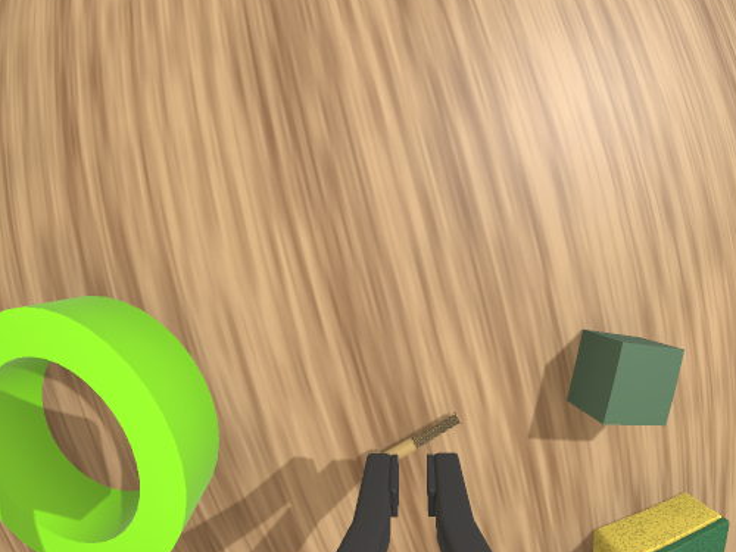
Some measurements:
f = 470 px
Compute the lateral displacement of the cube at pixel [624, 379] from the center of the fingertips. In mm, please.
Around 84 mm right.
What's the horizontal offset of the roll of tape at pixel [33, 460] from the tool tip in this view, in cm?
16.8 cm left, approximately.
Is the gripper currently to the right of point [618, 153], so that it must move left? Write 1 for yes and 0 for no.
0
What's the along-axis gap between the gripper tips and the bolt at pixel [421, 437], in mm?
38 mm ahead.
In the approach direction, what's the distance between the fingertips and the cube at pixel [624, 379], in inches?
1.2 in more.
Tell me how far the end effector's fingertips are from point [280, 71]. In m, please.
The fingertips are 0.162 m from point [280, 71].
